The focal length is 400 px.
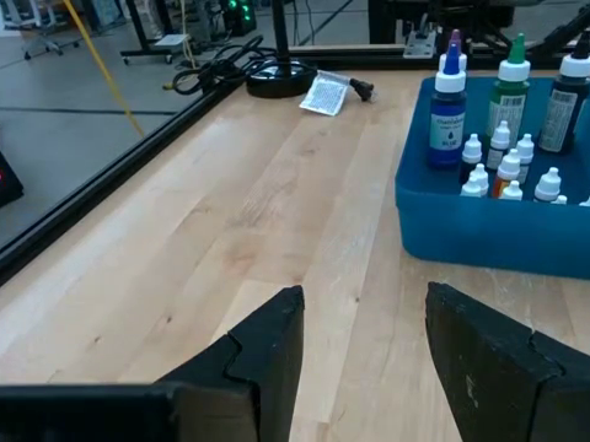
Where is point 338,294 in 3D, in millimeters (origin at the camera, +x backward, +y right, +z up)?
(-309, 35, -57)

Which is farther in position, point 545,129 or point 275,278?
point 545,129

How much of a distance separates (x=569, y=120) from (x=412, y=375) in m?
0.34

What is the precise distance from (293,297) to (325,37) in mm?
3491

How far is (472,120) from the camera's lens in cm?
47.8

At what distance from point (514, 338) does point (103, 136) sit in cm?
267.4

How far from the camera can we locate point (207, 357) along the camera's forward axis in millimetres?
67

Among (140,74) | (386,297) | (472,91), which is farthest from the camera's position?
(140,74)

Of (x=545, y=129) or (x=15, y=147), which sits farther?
(x=15, y=147)

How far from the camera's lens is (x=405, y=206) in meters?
0.29

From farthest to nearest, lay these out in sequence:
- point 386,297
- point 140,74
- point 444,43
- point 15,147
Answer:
point 140,74 > point 15,147 > point 444,43 > point 386,297

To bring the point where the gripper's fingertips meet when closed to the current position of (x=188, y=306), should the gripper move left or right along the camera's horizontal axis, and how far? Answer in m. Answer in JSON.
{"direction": "left", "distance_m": 0.101}

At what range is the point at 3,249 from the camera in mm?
386

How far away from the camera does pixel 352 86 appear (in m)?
0.61

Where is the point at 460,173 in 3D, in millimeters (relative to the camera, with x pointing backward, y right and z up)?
(-414, 177, 51)

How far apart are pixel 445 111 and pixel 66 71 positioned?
404.5 centimetres

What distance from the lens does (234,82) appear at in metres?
0.70

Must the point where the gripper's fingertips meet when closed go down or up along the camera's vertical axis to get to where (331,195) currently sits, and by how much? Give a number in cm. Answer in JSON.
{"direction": "up", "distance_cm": 4.7}

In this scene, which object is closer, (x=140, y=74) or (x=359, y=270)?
(x=359, y=270)

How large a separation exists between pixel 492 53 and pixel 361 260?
0.54 meters

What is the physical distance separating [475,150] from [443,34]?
39.2 centimetres

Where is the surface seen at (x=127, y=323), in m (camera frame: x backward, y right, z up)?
(-0.313, -0.128, -0.079)

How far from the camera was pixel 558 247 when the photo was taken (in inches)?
10.67

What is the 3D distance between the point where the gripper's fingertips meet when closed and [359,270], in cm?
22.3

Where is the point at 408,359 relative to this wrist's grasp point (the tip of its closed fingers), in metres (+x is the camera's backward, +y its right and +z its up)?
(-0.148, 0.057, -0.071)

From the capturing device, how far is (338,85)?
2.027 ft

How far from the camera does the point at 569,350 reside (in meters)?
0.06
